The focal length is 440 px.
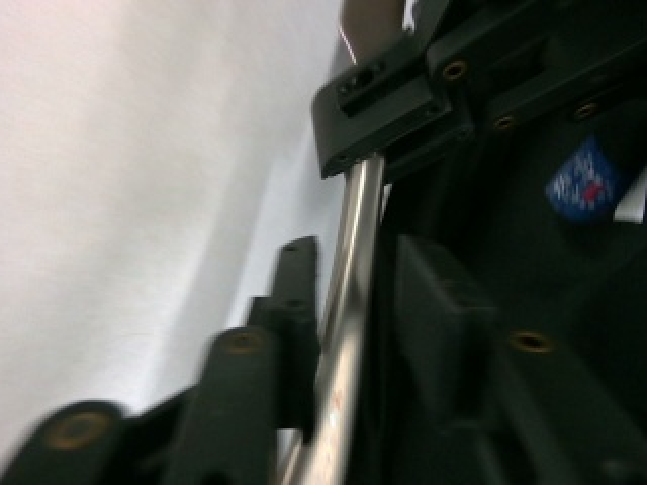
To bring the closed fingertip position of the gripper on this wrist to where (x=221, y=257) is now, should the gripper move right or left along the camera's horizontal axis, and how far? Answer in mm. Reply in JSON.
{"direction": "left", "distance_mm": 46}

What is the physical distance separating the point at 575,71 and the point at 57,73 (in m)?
0.142

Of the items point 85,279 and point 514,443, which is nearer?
point 514,443

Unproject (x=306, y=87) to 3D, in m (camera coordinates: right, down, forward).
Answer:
(-0.006, -0.058, 0.165)

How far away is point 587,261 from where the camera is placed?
0.718 feet

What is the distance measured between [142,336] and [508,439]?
12.0 cm

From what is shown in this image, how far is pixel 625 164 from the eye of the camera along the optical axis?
0.748 ft

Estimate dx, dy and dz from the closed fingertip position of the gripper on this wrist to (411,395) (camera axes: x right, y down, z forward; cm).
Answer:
(3.7, 7.5, 12.0)

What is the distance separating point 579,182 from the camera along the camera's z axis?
229 millimetres

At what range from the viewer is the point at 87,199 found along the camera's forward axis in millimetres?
138

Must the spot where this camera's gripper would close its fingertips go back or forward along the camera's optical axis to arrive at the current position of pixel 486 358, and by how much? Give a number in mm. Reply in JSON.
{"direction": "back", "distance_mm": 42}

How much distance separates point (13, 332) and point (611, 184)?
0.271m

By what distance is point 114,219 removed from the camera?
141 millimetres

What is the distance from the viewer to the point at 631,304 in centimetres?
21.3

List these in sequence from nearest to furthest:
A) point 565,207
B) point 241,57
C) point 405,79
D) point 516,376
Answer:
point 516,376
point 405,79
point 241,57
point 565,207

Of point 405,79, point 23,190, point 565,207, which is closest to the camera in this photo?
point 405,79

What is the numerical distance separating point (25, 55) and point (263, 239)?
0.305 feet

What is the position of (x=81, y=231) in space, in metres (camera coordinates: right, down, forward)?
(-0.077, -0.004, 0.138)

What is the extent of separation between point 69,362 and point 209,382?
101mm

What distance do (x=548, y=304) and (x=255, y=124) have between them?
16.9cm

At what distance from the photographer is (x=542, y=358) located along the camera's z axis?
64mm

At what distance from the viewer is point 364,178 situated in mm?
110

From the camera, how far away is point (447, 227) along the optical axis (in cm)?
23.3

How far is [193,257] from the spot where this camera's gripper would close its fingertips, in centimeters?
6.7

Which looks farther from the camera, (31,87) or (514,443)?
(31,87)

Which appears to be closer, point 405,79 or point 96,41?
point 405,79

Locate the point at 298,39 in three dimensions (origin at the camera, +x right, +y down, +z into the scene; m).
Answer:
(-0.009, -0.076, 0.163)
